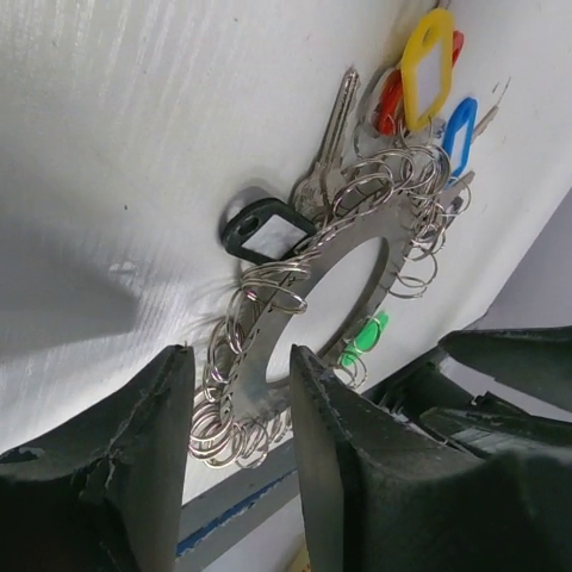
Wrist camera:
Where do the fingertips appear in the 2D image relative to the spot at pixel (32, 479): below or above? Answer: Above.
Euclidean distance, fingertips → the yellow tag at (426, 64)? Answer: About 0.118 m.
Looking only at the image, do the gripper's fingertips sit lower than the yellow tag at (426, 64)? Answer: Yes.
